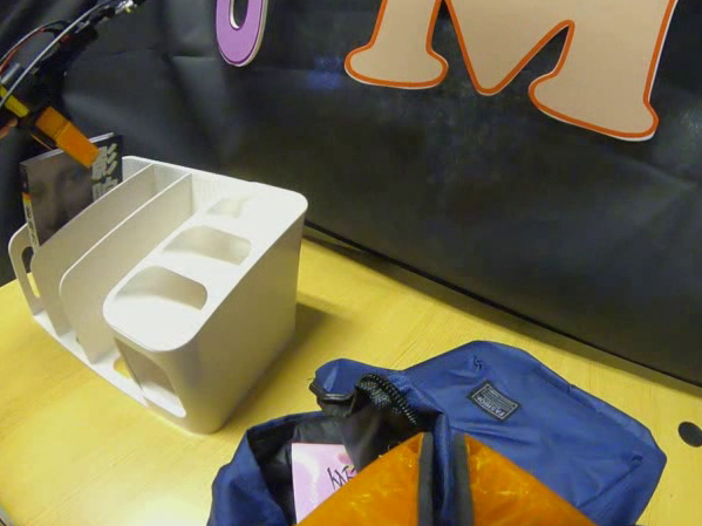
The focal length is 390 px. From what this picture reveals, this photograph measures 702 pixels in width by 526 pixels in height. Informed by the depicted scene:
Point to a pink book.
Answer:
(320, 472)

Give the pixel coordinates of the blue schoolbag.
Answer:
[552,421]

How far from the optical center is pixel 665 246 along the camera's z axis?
0.31m

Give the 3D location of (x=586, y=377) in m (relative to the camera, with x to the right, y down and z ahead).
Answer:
(0.311, 0.179, 0.409)

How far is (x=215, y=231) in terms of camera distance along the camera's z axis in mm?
355

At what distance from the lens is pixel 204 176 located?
17.16 inches

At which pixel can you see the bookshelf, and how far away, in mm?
[211,314], 266 mm

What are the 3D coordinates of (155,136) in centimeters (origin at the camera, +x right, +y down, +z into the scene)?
(-49.0, -33.6, 76.6)

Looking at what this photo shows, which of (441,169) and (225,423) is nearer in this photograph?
(225,423)

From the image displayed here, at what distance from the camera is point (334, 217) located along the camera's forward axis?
0.58m

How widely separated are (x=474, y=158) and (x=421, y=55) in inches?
5.84

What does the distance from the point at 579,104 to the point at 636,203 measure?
0.449 ft

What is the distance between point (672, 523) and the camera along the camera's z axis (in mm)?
189

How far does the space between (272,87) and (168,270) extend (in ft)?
1.14

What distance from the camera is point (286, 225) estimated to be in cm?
35.8

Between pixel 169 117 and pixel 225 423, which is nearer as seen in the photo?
pixel 225 423

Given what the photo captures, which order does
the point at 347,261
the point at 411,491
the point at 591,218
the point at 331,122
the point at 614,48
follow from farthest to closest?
1. the point at 347,261
2. the point at 331,122
3. the point at 591,218
4. the point at 614,48
5. the point at 411,491

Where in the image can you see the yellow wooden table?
(70, 453)

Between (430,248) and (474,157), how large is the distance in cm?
16.8

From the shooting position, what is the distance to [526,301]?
465 millimetres

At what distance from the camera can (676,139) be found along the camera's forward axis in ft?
0.80
